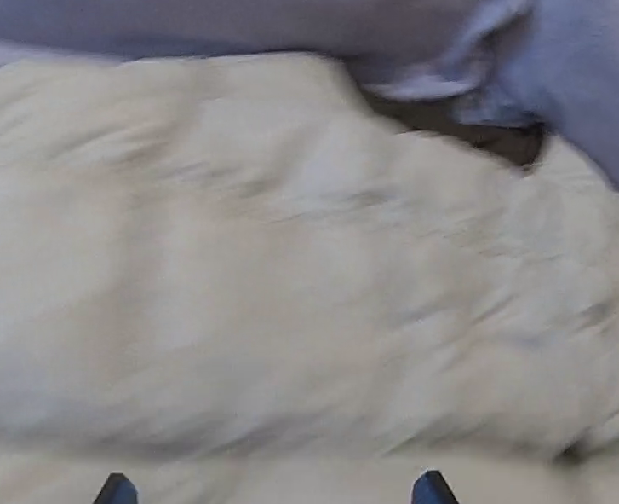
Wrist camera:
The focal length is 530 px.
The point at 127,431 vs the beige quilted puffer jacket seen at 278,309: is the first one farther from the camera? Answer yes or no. No.
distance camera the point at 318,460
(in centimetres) Roughly 16.3 centimetres.
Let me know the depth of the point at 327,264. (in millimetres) Roughly 198 millimetres.
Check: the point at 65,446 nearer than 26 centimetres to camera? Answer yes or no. Yes.
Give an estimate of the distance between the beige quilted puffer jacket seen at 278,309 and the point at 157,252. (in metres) Roughly 0.048 metres.
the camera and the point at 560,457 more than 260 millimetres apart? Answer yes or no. No.
